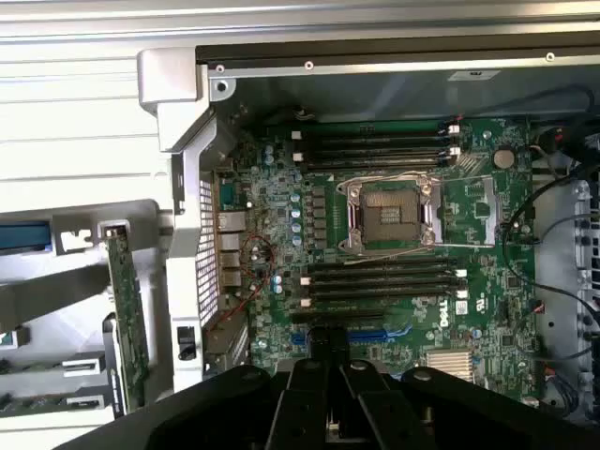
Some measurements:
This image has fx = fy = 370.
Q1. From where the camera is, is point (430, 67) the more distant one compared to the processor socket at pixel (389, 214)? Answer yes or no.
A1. no

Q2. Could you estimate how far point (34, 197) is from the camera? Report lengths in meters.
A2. Roughly 0.375 m from the viewpoint.

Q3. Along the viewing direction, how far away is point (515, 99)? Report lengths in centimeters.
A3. 30.2 cm from the camera.

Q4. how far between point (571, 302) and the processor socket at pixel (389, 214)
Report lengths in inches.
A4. Roughly 7.9 in in a straight line.

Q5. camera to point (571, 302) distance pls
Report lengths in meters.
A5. Maybe 0.360 m.

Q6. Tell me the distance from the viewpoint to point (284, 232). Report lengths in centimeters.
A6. Somewhere near 35.9 cm.

